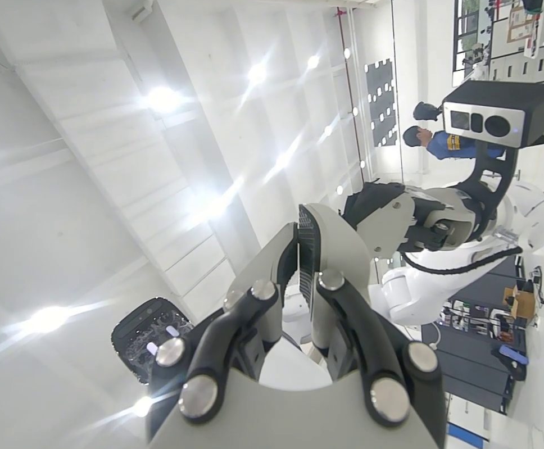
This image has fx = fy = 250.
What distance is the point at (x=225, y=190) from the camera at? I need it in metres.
Roughly 5.0 m
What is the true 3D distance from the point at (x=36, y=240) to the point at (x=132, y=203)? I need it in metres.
Roughly 1.1 m
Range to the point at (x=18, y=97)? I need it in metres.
Roughly 3.2 m
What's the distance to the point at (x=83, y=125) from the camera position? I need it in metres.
Roughly 3.5 m
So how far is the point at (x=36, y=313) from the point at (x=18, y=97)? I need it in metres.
Roughly 2.6 m
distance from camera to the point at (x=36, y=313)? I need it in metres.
Roughly 3.5 m
